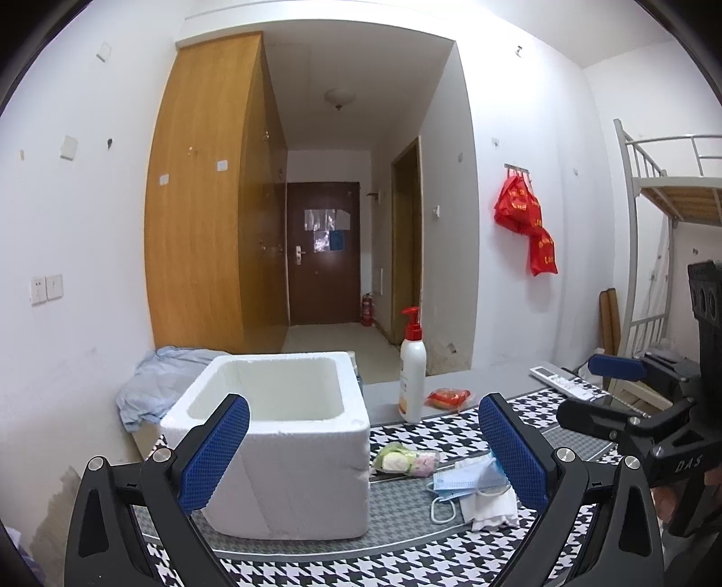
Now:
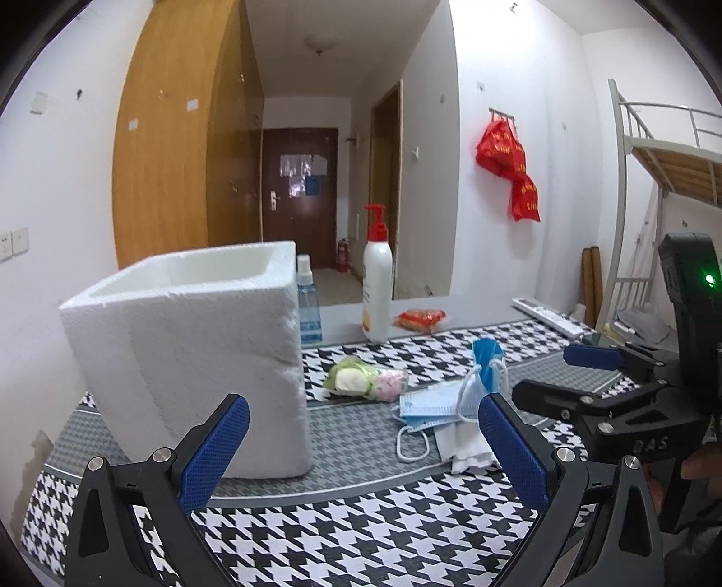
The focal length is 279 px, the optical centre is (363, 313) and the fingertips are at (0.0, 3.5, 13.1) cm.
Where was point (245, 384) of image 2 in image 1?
[331, 484]
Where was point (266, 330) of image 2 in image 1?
[349, 453]
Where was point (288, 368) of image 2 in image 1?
[362, 473]
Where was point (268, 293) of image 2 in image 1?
[355, 433]
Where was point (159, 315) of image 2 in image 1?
[270, 446]
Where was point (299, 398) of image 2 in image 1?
[367, 490]
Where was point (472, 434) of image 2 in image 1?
[488, 502]
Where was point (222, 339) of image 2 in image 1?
[318, 460]
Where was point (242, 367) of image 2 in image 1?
[330, 475]
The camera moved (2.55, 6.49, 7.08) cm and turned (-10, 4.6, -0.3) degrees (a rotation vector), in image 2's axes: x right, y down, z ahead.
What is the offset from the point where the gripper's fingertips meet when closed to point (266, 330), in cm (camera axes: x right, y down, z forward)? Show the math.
In image 1: (349, 453)
Lens distortion: too large to triangulate
Depth by eye ≈ 14.4 cm
Right of the camera ≈ -5.2 cm
Down from the camera ≈ 0.9 cm
From the fingertips = (right, down, depth) - fingertips = (-5.2, 0.9, 14.4) - (0.0, 3.5, 13.1) = (-5.2, -2.6, 1.3) cm
Between the fingers? no
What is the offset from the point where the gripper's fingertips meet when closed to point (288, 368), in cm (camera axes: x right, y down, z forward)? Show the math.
In image 1: (362, 473)
Lens distortion: noticeable, but triangulation still works here
Without the rotation = (362, 473) rotated by (10, -4.6, 0.3) degrees = (340, 414)
Parallax in x = 340 - 288 = 52 px
Pixels from centre = 340 - 363 = -23 px
Depth = (focal length × move right - pixels from centre × move ahead) / parallax = (279 × 2.55 - (-23) × 7.08) / 52 = (711.45 - (-162.84)) / 52 = 874.29 / 52 = 16.8 cm
Right of the camera ≈ -4.7 cm
Down from the camera ≈ 3.4 cm
From the fingertips = (right, down, depth) - fingertips = (-4.7, 3.4, 16.8) - (0.0, 3.5, 13.1) = (-4.7, -0.1, 3.7) cm
Between the fingers? no
